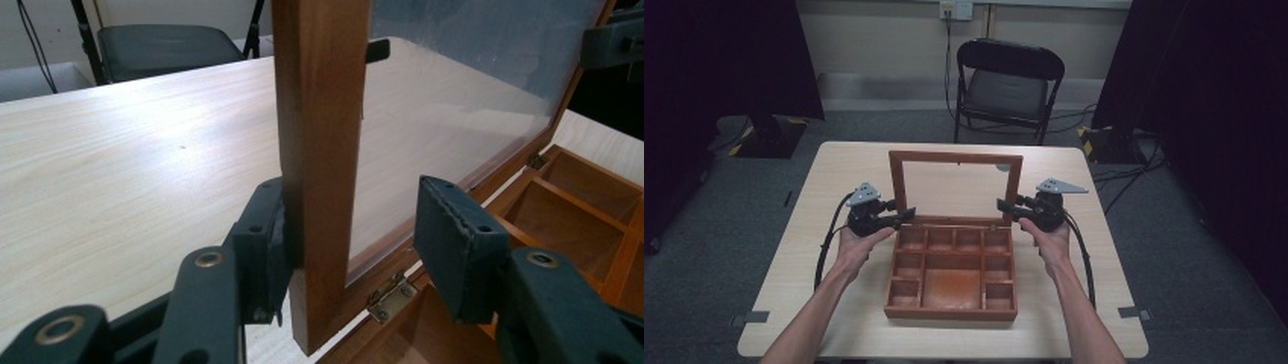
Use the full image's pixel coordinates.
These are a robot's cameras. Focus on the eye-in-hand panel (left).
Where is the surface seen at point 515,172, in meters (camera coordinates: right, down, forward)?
(0.132, -0.006, 0.222)

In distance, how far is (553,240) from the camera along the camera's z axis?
0.22 meters

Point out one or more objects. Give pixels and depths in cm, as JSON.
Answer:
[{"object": "wooden post", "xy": [319, 152], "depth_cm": 7.2}]

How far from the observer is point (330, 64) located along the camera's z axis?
0.06 metres

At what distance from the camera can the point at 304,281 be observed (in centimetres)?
8.5

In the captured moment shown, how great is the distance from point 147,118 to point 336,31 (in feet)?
0.93

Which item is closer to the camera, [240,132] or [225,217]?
[225,217]

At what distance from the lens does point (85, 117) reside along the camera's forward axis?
281mm

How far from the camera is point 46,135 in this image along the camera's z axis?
10.07 inches

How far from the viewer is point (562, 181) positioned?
10.15 inches

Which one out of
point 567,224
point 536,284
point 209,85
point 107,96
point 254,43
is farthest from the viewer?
point 254,43

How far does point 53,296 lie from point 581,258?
1.003 ft

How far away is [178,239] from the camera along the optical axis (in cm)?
20.3

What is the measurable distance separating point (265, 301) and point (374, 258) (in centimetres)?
6.3

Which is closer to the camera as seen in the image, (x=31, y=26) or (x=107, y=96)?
(x=107, y=96)

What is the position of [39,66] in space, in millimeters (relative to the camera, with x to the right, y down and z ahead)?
(-951, -392, 1107)

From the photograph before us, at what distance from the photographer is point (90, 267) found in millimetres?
180

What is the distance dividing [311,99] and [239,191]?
0.19 meters
